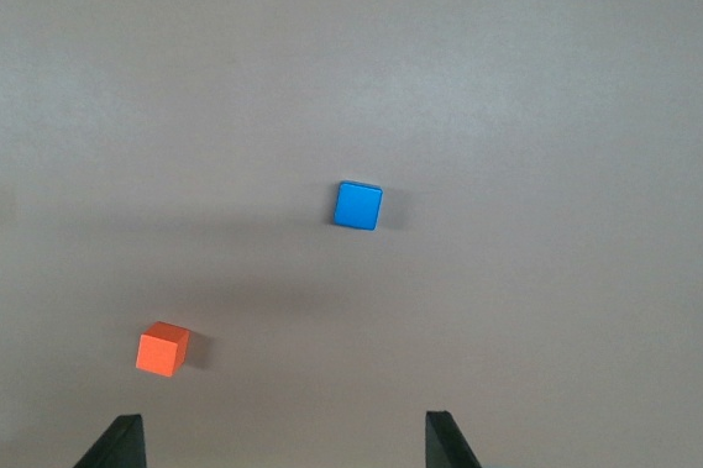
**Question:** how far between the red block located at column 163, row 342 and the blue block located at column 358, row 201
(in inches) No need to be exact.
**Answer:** 12 inches

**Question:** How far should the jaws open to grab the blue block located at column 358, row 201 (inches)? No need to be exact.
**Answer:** 2 inches

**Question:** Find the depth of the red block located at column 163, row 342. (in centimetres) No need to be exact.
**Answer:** 62 centimetres

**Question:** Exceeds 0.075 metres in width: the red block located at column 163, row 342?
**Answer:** nope

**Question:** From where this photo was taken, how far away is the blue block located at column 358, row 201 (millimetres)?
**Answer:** 558 millimetres

